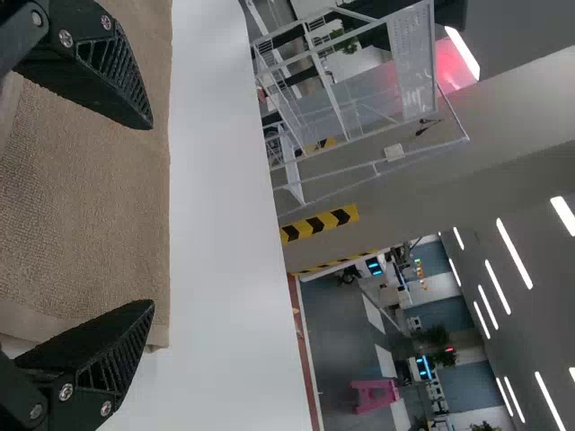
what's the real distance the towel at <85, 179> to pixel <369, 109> 8.2 ft.
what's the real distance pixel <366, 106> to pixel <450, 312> 25.5 ft.
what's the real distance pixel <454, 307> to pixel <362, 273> 15.1 ft.
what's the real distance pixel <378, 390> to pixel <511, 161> 9.9 ft.
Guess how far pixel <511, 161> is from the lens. 7.0 ft.
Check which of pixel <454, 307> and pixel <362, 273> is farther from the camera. Pixel <454, 307>.
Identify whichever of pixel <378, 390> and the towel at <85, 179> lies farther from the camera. Pixel <378, 390>.
